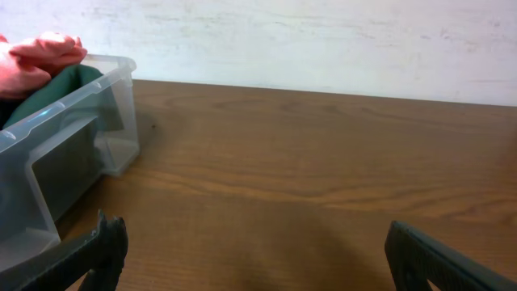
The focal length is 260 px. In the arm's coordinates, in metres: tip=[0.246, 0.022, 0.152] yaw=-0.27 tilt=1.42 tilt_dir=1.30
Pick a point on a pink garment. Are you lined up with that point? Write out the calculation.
Pink garment: pixel (35, 59)
Where the gripper would land if lowered straight down: below the picture
Gap right in the picture ~ -0.240 m
Gap up in the picture ~ 0.223 m
Picture right, in the arm's axes = (cos(yaw), sin(yaw)) = (cos(-0.27), sin(-0.27)) = (0.964, -0.267)
Picture up, in the arm's axes = (-sin(yaw), cos(yaw)) = (0.267, 0.964)
Move = gap right * picture right + gap up * picture up = -0.240 * (0.964, -0.267) + 0.223 * (0.267, 0.964) = (-0.172, 0.279) m
Target = tip + move = (0.246, 0.022) + (-0.172, 0.279) = (0.074, 0.301) m
Distance to move = sqrt((-0.172)**2 + 0.279**2) = 0.328 m
Lined up (within 0.02 m)? 0.328 >= 0.02, so no
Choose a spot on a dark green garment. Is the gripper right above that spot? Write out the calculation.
Dark green garment: pixel (77, 75)
Where the gripper would land if lowered straight down: below the picture
Gap right in the picture ~ -0.213 m
Gap up in the picture ~ 0.240 m
Picture right, in the arm's axes = (cos(yaw), sin(yaw)) = (cos(-0.27), sin(-0.27)) = (0.964, -0.267)
Picture up, in the arm's axes = (-sin(yaw), cos(yaw)) = (0.267, 0.964)
Move = gap right * picture right + gap up * picture up = -0.213 * (0.964, -0.267) + 0.240 * (0.267, 0.964) = (-0.141, 0.288) m
Target = tip + move = (0.246, 0.022) + (-0.141, 0.288) = (0.105, 0.310) m
Distance to move = sqrt((-0.141)**2 + 0.288**2) = 0.321 m
Lined up (within 0.02 m)? 0.321 >= 0.02, so no
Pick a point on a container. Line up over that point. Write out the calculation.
Container: pixel (70, 145)
Where the gripper would land if lowered straight down: below the picture
Gap right in the picture ~ -0.198 m
Gap up in the picture ~ 0.168 m
Picture right, in the arm's axes = (cos(yaw), sin(yaw)) = (cos(-0.27), sin(-0.27)) = (0.964, -0.267)
Picture up, in the arm's axes = (-sin(yaw), cos(yaw)) = (0.267, 0.964)
Move = gap right * picture right + gap up * picture up = -0.198 * (0.964, -0.267) + 0.168 * (0.267, 0.964) = (-0.146, 0.215) m
Target = tip + move = (0.246, 0.022) + (-0.146, 0.215) = (0.100, 0.237) m
Distance to move = sqrt((-0.146)**2 + 0.215**2) = 0.260 m
Lined up before moving (within 0.02 m)? 0.260 >= 0.02, so no
